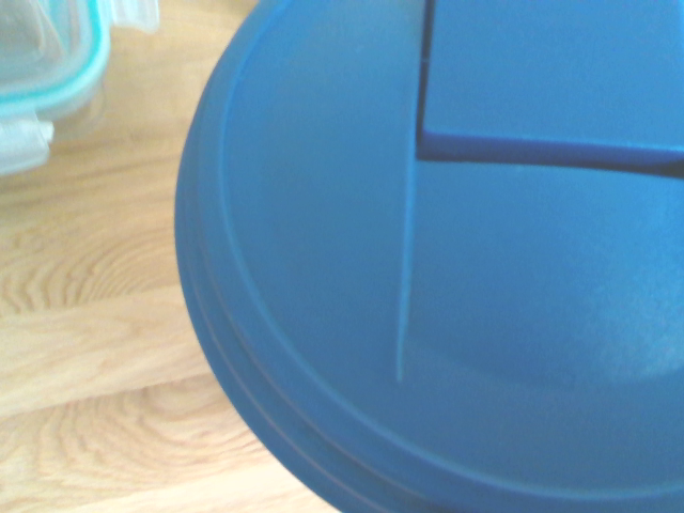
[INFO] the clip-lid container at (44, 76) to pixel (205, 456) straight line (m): 0.203
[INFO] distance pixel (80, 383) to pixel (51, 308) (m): 0.043
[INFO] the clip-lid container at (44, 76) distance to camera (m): 0.318
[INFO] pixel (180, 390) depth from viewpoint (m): 0.337
